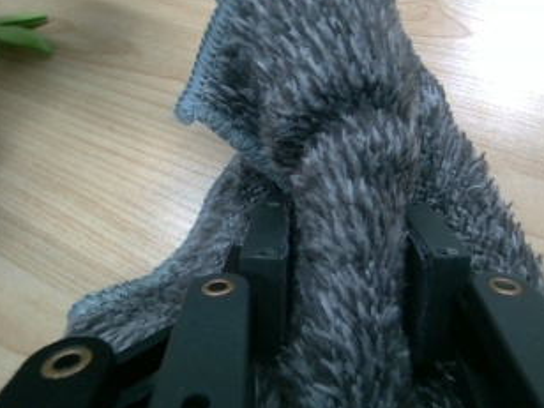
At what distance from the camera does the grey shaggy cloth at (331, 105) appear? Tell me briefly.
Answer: The grey shaggy cloth at (331, 105) sits about 7.9 cm away.
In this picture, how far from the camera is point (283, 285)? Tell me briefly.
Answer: 7.0 cm, roughly.
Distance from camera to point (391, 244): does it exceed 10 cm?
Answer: No
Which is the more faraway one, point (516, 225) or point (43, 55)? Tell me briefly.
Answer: That would be point (43, 55).
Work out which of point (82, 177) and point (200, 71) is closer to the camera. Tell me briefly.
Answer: Point (200, 71) is closest.
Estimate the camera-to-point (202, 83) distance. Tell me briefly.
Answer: I'd say 9.6 cm.
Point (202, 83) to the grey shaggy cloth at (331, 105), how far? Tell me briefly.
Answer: About 3.5 cm, straight-line.
